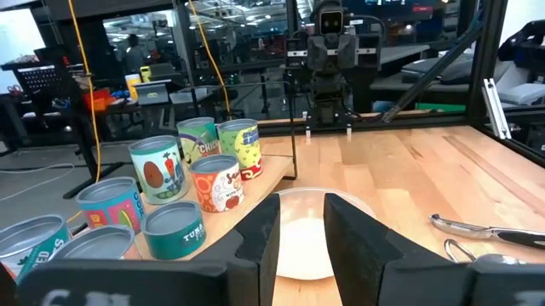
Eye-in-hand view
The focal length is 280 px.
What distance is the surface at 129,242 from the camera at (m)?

About 0.23 m from the camera.

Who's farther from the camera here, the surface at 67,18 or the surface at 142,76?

The surface at 67,18 is deeper.

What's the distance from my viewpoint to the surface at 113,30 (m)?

It's about 3.30 m away.

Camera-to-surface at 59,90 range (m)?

About 1.98 m.

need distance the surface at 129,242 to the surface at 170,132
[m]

Best guess: 2.92 m.

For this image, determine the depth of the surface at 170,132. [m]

2.95 m from the camera.

